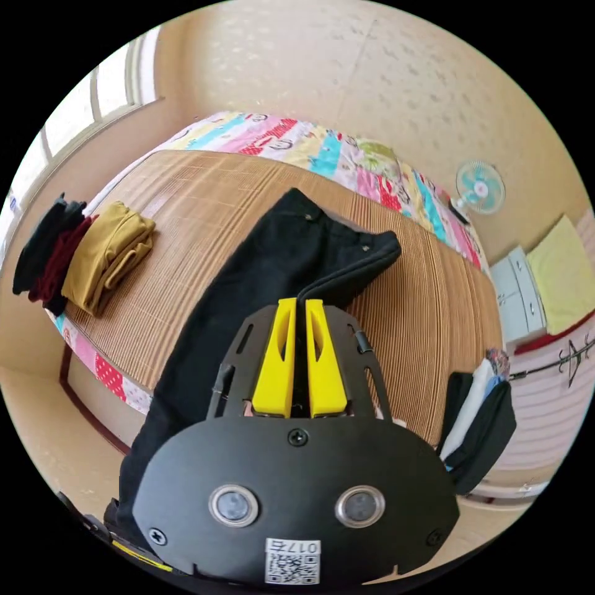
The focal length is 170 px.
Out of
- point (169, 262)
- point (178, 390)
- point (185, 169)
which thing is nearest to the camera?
point (178, 390)

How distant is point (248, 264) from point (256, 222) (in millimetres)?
135

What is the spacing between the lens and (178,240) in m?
0.365

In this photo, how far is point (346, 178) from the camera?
1.954 ft

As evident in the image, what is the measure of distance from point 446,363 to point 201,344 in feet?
2.143

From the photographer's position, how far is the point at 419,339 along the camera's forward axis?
403 mm

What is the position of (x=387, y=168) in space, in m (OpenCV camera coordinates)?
(0.489, -0.733, 0.691)

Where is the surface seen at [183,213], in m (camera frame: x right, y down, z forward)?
(-0.325, -0.259, 0.394)

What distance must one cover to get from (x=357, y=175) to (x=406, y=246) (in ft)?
1.340

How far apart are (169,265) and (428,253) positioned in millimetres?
836

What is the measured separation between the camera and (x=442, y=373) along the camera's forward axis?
15.08 inches

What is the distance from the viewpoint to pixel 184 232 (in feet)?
1.230

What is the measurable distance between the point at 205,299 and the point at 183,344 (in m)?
0.099

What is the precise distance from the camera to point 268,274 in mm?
356

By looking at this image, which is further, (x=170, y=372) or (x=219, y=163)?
(x=219, y=163)

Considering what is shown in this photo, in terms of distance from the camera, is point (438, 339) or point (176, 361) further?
point (438, 339)

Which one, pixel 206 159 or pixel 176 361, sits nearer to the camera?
pixel 176 361

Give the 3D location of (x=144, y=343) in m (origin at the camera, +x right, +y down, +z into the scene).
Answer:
(-0.319, 0.081, 0.275)

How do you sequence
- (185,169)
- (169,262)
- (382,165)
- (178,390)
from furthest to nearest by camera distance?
(382,165)
(185,169)
(169,262)
(178,390)

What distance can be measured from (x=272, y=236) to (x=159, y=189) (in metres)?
0.483

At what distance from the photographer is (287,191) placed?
18.41 inches

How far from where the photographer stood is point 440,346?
1.346 ft

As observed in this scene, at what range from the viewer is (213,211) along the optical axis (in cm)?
41.2
